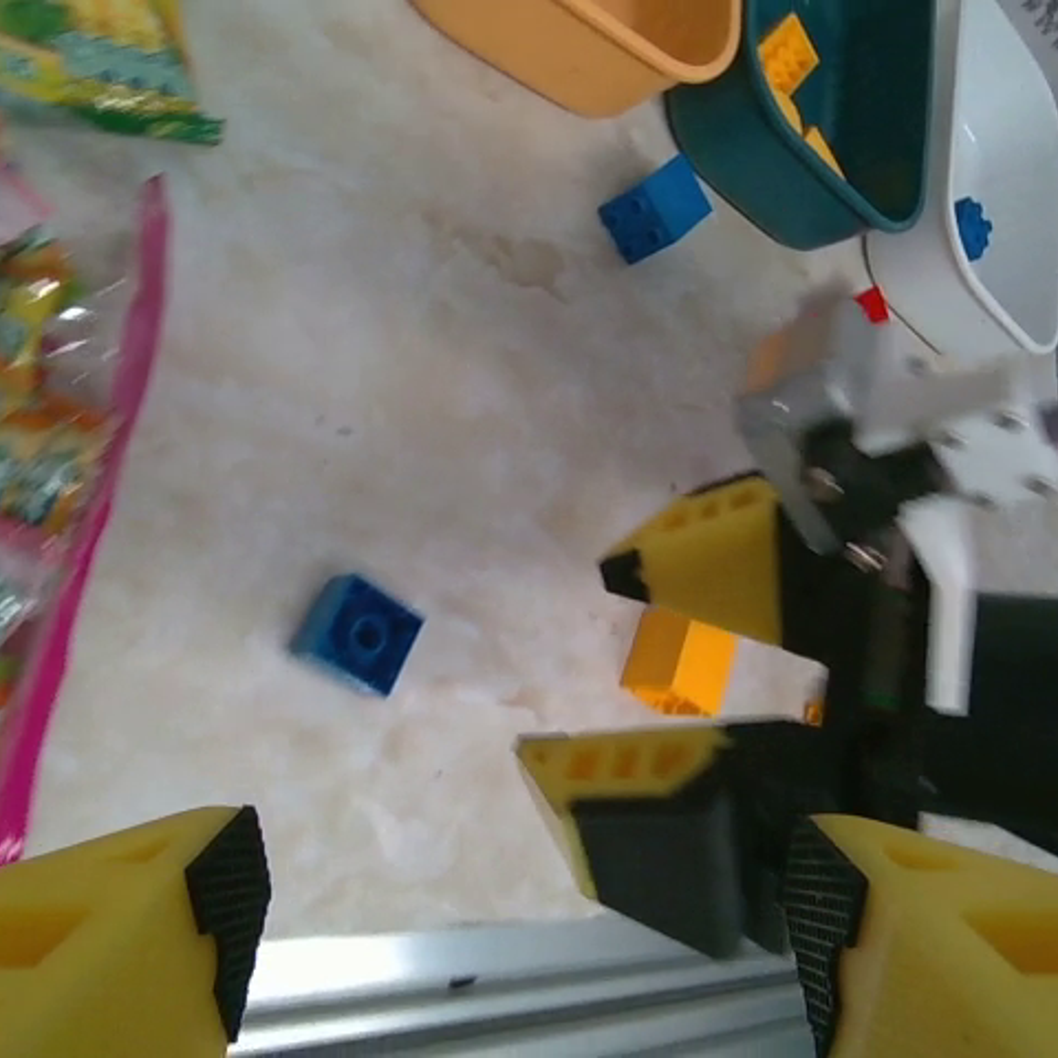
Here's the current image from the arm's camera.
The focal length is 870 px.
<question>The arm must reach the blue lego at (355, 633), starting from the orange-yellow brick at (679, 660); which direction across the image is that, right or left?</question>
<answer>Left.</answer>
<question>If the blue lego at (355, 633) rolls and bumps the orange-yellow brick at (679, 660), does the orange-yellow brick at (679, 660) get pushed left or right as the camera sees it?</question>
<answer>Right.</answer>
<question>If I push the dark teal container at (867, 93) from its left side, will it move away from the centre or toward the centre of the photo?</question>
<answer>Away from the centre.</answer>
